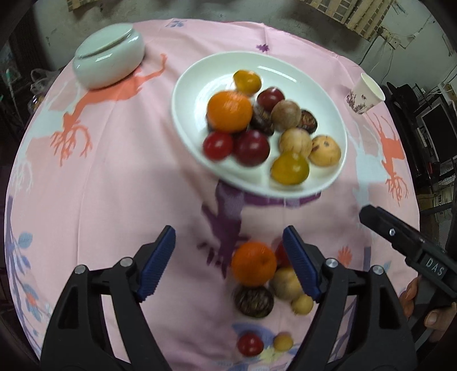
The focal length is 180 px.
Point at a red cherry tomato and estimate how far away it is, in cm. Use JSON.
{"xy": [218, 144], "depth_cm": 17.0}
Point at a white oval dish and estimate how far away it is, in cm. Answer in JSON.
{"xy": [208, 76], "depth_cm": 22.9}
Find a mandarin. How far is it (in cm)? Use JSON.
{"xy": [229, 114], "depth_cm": 15.5}
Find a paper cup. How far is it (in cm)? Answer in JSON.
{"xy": [367, 94], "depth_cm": 22.7}
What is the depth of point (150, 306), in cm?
14.1
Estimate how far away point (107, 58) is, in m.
0.17
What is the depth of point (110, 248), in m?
0.15
